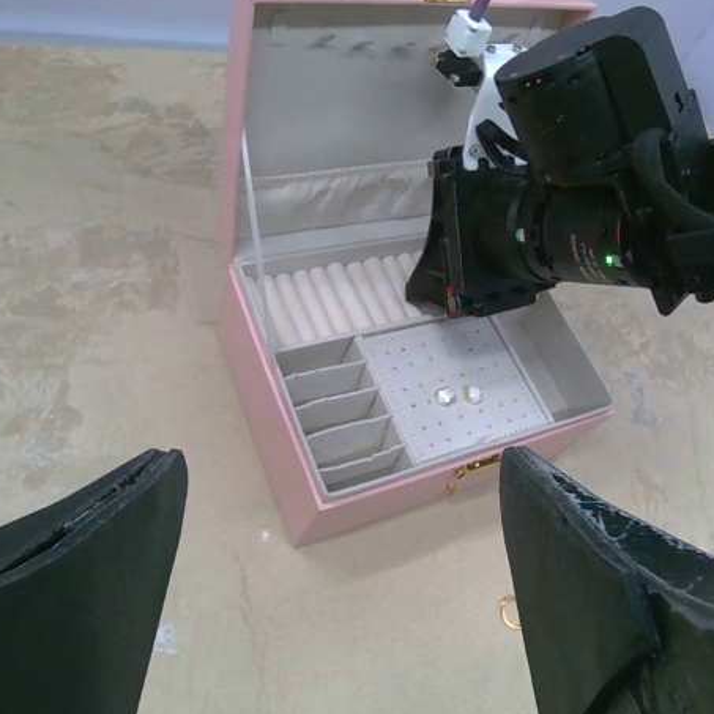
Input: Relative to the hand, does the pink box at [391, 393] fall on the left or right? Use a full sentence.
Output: From the hand's current position, the pink box at [391, 393] is to the right.
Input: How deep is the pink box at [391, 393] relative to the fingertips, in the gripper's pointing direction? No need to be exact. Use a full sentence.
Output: For the fingertips to be even with the pink box at [391, 393], the arm must advance 19 centimeters.
